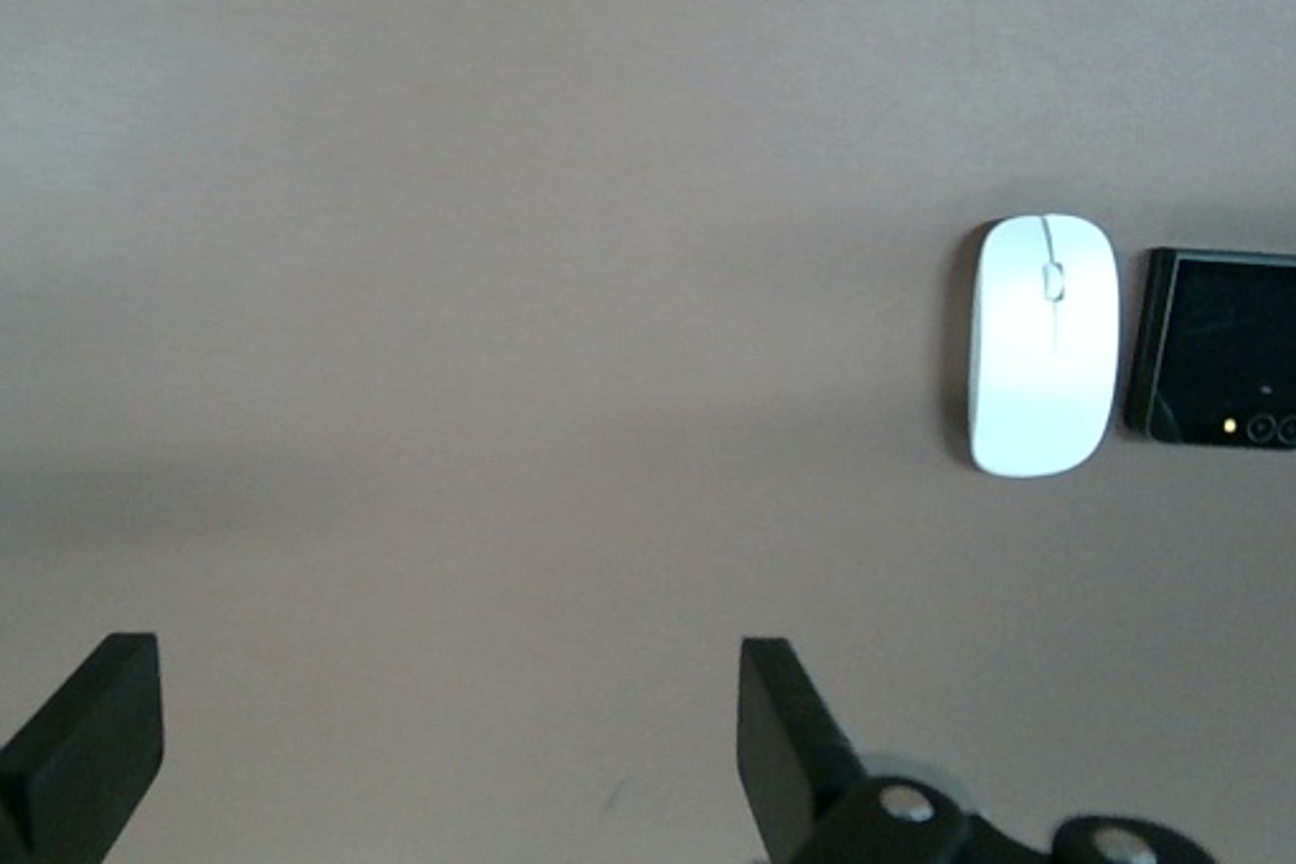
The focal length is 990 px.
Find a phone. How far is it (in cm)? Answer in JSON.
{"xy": [1223, 346], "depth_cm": 41.3}
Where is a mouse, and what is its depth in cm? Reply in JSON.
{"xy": [1038, 341], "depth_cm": 39.8}
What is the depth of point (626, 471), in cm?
43.4
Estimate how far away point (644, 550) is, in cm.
43.9
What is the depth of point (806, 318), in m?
0.423
